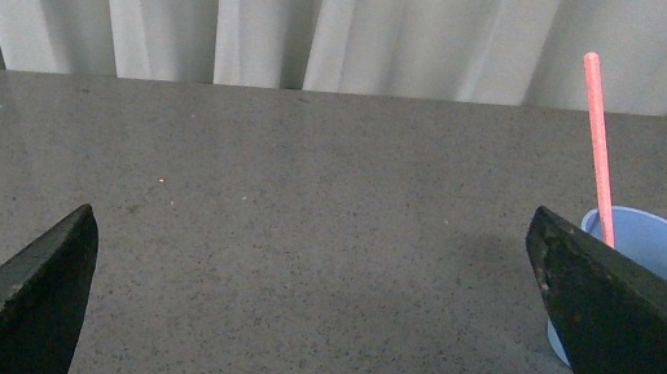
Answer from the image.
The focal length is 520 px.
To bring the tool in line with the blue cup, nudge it right.
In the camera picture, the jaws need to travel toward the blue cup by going down.
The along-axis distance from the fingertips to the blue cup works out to 18 centimeters.
